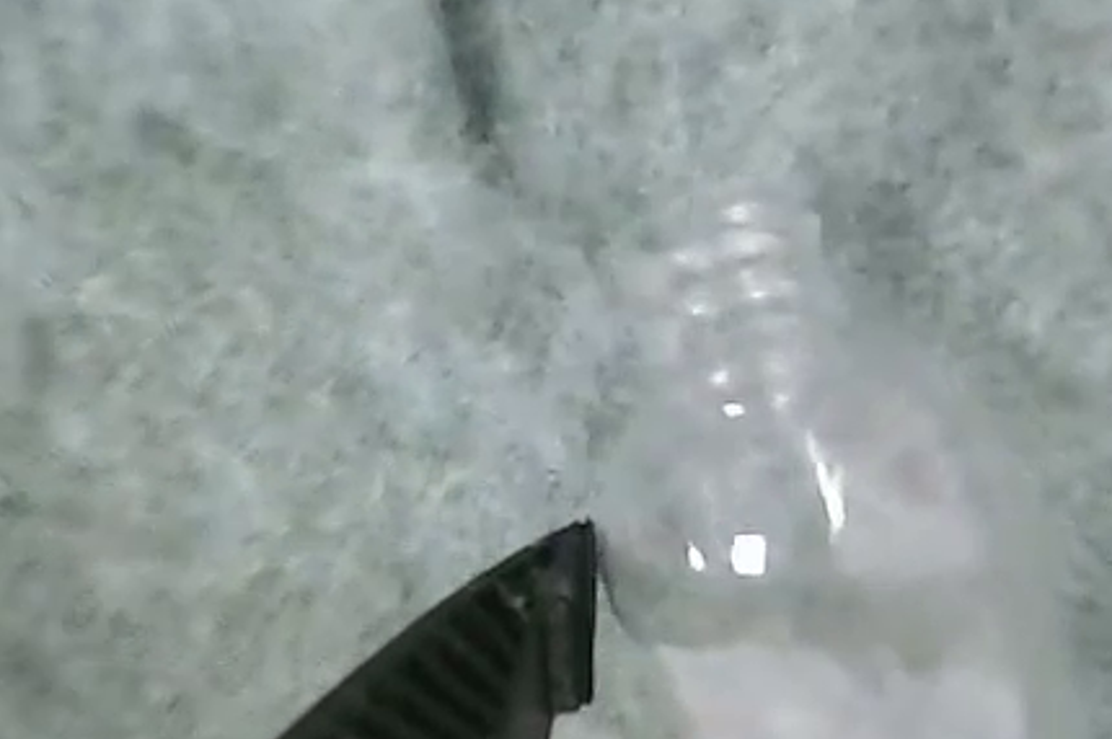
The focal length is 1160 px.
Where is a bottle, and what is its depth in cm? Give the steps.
Position in the image: (823, 546)
Opposite edges: (686, 710), (1042, 538)
Apparent span = √((1042 − 686)² + (710 − 538)²) = 395 px
Physical span ≈ 5.2 cm
Distance from the camera = focal length × physical span ÷ apparent span = 1160 × 5.2 ÷ 395 = 15.3 cm
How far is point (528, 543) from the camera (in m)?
0.146
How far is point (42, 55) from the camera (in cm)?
12.8
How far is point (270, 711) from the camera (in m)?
0.164
